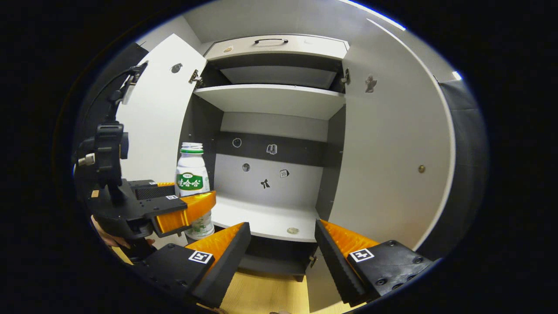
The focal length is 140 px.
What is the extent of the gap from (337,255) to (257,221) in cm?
37.1

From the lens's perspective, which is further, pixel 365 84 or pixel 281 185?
pixel 281 185

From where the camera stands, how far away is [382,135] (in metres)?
0.155

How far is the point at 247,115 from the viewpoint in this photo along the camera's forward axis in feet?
1.904

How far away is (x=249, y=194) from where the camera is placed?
58.9cm

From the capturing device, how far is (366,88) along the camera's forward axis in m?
0.190

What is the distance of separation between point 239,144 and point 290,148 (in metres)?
0.219

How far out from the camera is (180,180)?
0.172 m

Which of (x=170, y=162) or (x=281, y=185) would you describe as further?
(x=281, y=185)

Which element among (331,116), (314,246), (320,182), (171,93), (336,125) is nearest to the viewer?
(171,93)

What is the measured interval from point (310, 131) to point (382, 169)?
1.435 feet

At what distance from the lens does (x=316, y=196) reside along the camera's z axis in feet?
1.859

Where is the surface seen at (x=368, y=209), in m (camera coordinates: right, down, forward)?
(0.130, 0.081, 0.164)

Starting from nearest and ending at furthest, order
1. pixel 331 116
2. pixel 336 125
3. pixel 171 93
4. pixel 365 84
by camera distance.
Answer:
1. pixel 365 84
2. pixel 171 93
3. pixel 336 125
4. pixel 331 116

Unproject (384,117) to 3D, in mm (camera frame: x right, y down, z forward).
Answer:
(150, -69, 148)

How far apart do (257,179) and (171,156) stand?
360 millimetres

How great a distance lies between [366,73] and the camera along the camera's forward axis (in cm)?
17.7

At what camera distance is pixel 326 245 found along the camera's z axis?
9.6 centimetres

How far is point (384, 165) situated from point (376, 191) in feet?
0.136

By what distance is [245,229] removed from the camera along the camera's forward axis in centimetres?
13.0

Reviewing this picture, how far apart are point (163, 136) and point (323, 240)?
418mm

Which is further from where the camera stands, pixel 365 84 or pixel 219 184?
pixel 219 184

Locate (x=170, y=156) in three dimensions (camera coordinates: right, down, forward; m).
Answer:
(-0.313, -0.013, 0.309)
